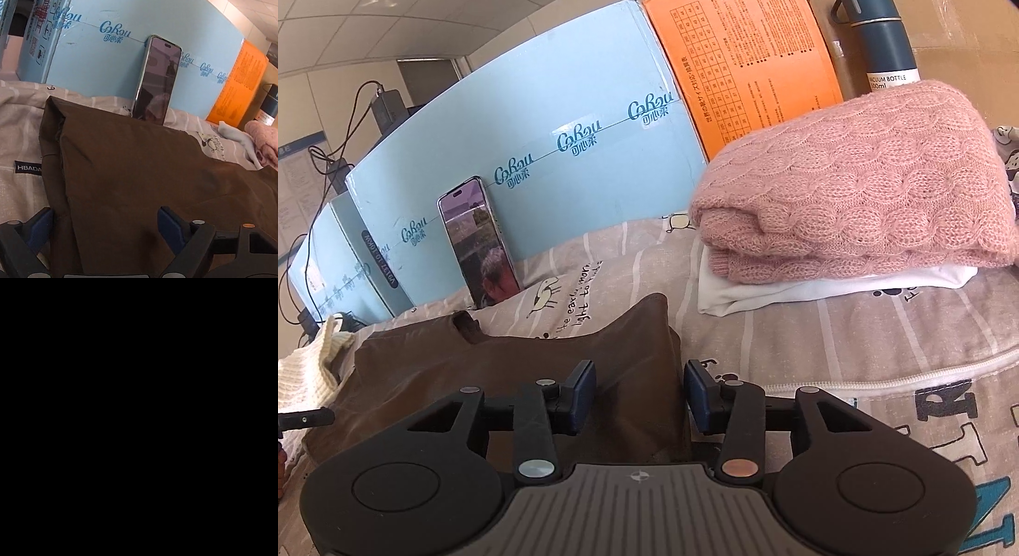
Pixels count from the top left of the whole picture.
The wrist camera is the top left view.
Q: Looking at this photo, is the phone at column 157, row 82 or the point at column 182, row 118 farther from where the picture was taken?
A: the point at column 182, row 118
Q: Range to the point at column 247, row 61 (inches)?
A: 25.2 in
Q: The blue boxes at column 106, row 15: more than 6.4 in from the lens or not? Write 1 for yes and 0 for no.
A: 1
Q: What's the spatial distance between the blue boxes at column 106, row 15 and the point at column 182, row 118 (inches)?
A: 10.5 in
Q: What distance is the point at column 30, row 153 from the camera at (inches)?
A: 8.1 in
Q: Judge whether the point at column 219, row 21 lies more than 8 in away from the camera. Write 1 for yes and 0 for no.
A: 1
